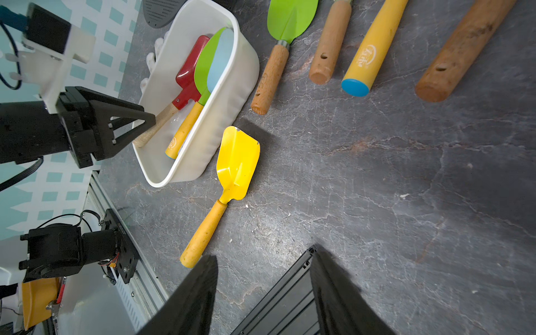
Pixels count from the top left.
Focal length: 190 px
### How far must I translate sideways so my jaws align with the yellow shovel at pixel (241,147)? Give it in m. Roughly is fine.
Left by 0.03 m.

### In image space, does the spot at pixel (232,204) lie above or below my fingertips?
Above.

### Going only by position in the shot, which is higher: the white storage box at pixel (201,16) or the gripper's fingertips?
The white storage box at pixel (201,16).

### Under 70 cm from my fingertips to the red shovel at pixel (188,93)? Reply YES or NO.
YES.

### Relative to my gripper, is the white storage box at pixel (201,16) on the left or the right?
Left.

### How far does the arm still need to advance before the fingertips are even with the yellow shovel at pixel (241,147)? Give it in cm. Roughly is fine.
17 cm.

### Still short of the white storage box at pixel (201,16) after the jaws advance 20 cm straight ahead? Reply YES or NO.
YES.

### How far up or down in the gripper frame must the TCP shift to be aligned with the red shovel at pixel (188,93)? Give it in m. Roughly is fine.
Up by 0.04 m.

